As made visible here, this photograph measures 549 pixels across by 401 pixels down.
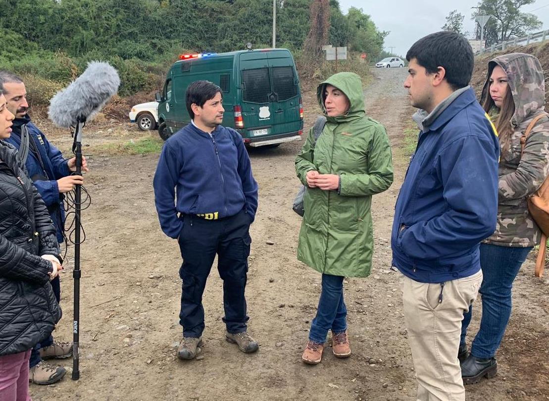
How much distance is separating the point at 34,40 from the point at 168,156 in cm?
2998

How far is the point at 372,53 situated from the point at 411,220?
5503cm

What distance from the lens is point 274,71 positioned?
33.8ft

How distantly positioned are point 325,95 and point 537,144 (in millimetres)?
1333

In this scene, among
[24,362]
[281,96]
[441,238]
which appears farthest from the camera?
[281,96]

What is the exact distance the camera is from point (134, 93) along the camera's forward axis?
22953 mm

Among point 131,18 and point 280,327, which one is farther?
point 131,18

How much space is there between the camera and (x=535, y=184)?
2.59 meters

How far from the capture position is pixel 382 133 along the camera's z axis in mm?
2947

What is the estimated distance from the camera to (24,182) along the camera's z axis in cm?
228

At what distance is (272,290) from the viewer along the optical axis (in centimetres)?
436

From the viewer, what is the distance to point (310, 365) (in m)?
3.20

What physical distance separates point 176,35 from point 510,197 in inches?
1331

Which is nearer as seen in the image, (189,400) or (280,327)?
(189,400)

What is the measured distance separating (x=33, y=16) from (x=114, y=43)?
4838 millimetres

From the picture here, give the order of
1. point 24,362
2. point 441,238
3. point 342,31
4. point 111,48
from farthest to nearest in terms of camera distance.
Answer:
point 342,31 > point 111,48 > point 24,362 > point 441,238

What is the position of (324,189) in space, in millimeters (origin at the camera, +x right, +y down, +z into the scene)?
(325, -72, 2883)

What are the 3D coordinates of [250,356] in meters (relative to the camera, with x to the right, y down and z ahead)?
(-0.18, 1.18, 3.35)

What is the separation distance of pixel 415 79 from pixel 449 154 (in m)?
0.40

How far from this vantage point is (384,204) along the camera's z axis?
707 cm

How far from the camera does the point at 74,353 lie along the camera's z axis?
3.01 metres

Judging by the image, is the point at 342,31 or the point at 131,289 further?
the point at 342,31

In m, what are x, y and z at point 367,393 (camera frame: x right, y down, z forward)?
(0.61, 1.26, 2.90)
